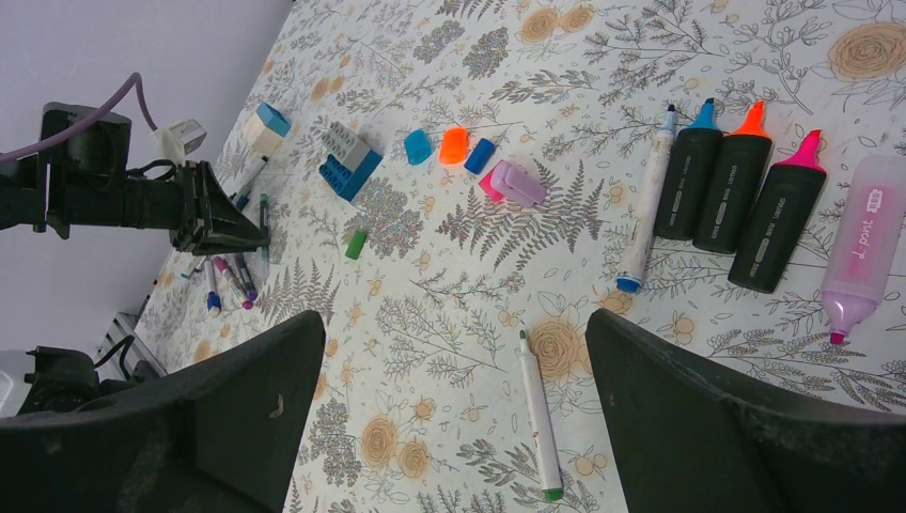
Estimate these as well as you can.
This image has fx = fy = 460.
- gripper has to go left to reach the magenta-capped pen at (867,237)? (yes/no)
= no
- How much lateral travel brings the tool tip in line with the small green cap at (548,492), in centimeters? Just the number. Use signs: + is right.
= +5.7
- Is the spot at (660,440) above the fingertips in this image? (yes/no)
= no
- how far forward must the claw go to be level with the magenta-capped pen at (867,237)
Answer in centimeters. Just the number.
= 7.6
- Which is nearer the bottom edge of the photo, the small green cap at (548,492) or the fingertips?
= the small green cap at (548,492)
